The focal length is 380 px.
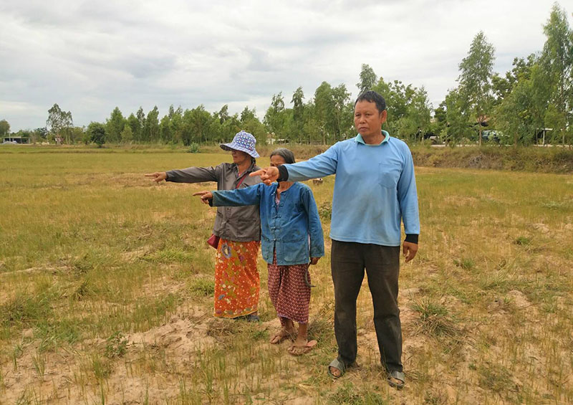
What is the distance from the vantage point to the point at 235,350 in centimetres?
331

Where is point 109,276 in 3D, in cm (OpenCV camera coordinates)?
(-241, 100, 521)

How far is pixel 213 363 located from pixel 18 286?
3.24 meters

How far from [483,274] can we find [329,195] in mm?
7887

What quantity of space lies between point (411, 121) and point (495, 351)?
34.8 m

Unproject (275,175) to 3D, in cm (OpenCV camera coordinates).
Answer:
(-7, -18, 252)

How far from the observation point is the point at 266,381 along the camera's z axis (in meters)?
2.86

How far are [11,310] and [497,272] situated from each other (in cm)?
583

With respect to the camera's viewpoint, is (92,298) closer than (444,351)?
No

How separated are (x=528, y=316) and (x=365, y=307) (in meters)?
1.64

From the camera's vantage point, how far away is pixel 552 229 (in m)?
7.84

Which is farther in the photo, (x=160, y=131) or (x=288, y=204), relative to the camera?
(x=160, y=131)

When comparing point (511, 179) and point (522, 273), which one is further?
point (511, 179)

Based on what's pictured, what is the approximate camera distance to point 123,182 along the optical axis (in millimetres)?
17078

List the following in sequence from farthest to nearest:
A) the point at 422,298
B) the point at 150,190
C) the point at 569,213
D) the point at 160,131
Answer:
the point at 160,131 > the point at 150,190 > the point at 569,213 > the point at 422,298

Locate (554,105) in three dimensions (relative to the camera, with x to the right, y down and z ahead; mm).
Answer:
(16109, -5850, 23047)

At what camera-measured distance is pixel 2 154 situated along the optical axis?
41.8 meters

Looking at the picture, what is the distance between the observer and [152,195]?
508 inches

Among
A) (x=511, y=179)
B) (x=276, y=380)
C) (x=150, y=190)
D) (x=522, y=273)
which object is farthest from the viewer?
(x=511, y=179)

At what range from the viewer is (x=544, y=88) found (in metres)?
23.4

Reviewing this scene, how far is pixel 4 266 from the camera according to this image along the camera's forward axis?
561 centimetres

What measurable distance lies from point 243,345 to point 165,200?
9.40 metres

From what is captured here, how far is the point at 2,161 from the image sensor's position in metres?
30.1
